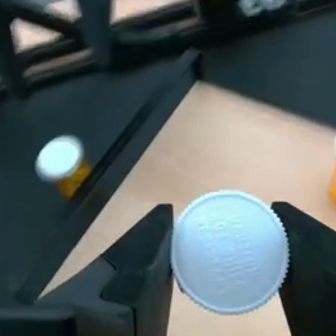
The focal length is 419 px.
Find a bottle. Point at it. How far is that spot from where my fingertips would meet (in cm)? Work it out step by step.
Where the fingertips would meet: at (219, 219), depth ~ 10.9 cm
Bottle: at (229, 251), depth ~ 8.9 cm
Ahead = object depth - fingertip depth = 8.9 - 10.9 = -2.0 cm
Right of the fingertips ~ 0.0 cm
Down from the fingertips ~ 0.4 cm
Distance = sqrt(ahead**2 + right**2 + down**2) = sqrt((-2.0)**2 + 0.0**2 + 0.4**2) = 2.0 cm
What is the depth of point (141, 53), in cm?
55.6
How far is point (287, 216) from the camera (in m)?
0.096
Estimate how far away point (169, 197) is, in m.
0.280
